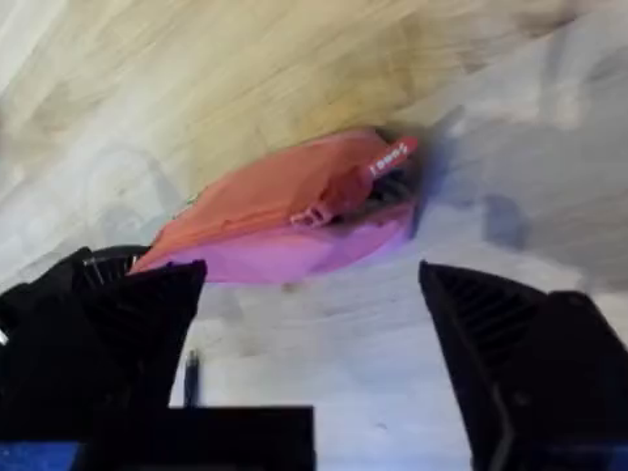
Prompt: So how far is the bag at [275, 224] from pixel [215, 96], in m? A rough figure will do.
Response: About 0.16 meters, straight-line.

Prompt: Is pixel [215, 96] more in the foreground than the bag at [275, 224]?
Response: nope

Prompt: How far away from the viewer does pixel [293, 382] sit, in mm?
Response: Approximately 421 millimeters.

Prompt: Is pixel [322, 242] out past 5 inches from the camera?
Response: yep

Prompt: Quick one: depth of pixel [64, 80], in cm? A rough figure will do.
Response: 47 centimeters, roughly.

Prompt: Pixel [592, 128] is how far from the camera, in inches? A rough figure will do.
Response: 9 inches, roughly.

